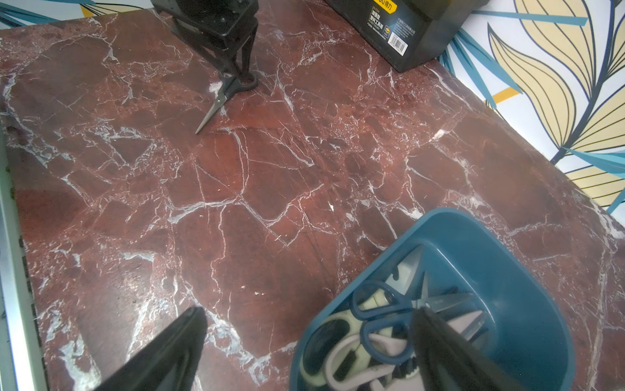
[request] Along the gripper's pointing direction, how far is the fingertip plane from the scissors near (x=378, y=318)? Use centimetres. No need to be exact. Use a full sentence.
[reply] The remaining forward travel before the fingers are even with the scissors near (x=378, y=318) is 8 cm.
[request] Does the scissors near (x=378, y=318) sit on the left-hand side of the gripper in this picture?
[reply] No.
[request] Is it an upward or downward move in the gripper's image to point at the scissors near (x=378, y=318)? Use a full sentence.
[reply] As shown by the wrist cam, the gripper reaches the scissors near (x=378, y=318) in aim by moving down.
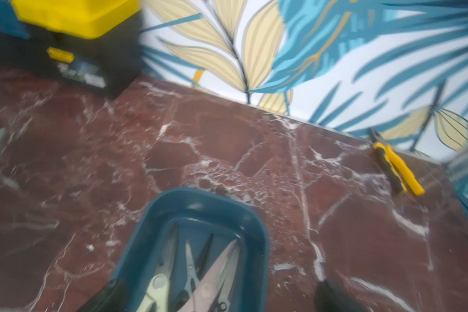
[request] Along the gripper's pointing direction, how far is the fingertip plane from the scissors near (x=201, y=303)? Use centimetres. No need to be exact. Use a full sentence.
[reply] The remaining forward travel before the fingers are even with the scissors near (x=201, y=303) is 9 cm.
[request] Does the scissors near (x=201, y=303) sit on the left-hand side of the gripper in this picture?
[reply] Yes.
[request] Is it an upward or downward move in the gripper's image to point at the scissors near (x=201, y=303)? Use a full sentence.
[reply] As shown by the wrist cam, the gripper reaches the scissors near (x=201, y=303) in aim by moving down.
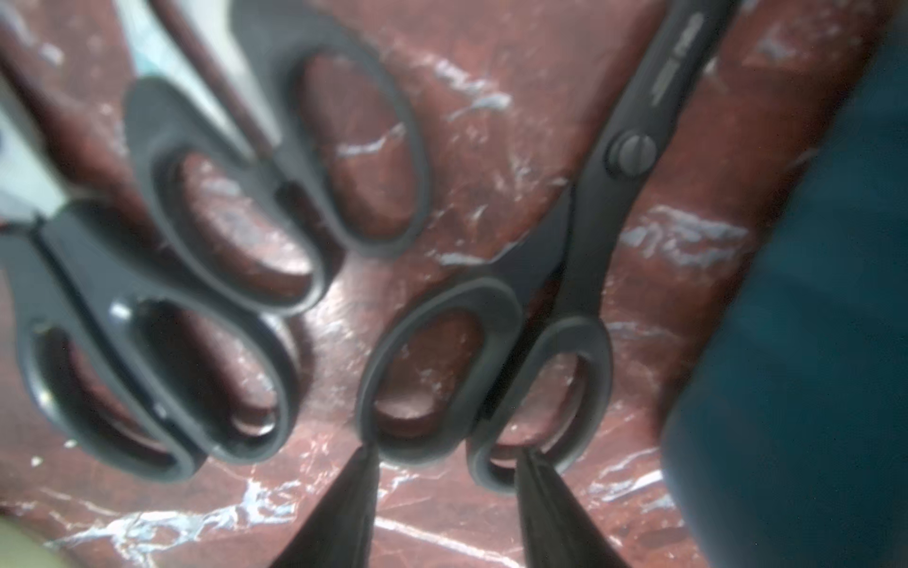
[request] Does the black scissors near (x=99, y=297) sit on the left-hand side of the gripper in this picture?
[reply] Yes.
[request] Is it an upward or downward move in the gripper's image to point at the black scissors near (x=99, y=297)? Use a full sentence.
[reply] As shown by the wrist cam, the gripper reaches the black scissors near (x=99, y=297) in aim by moving up.
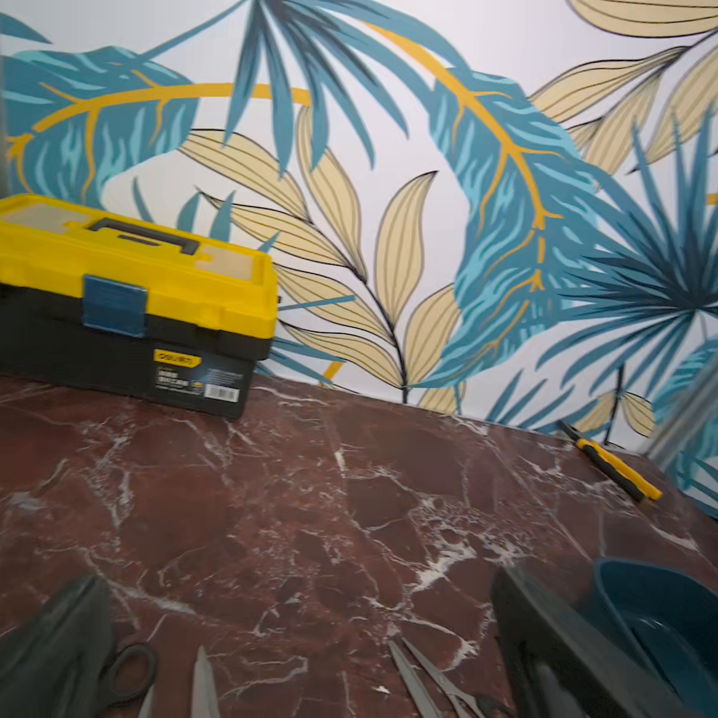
[request] Does the yellow-and-black toolbox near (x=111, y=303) sit on the left-hand side of the gripper in this picture?
[reply] Yes.
[request] Is it an upward or downward move in the gripper's image to point at the scissors near (x=462, y=696)? Use a full sentence.
[reply] As shown by the wrist cam, the gripper reaches the scissors near (x=462, y=696) in aim by moving down.
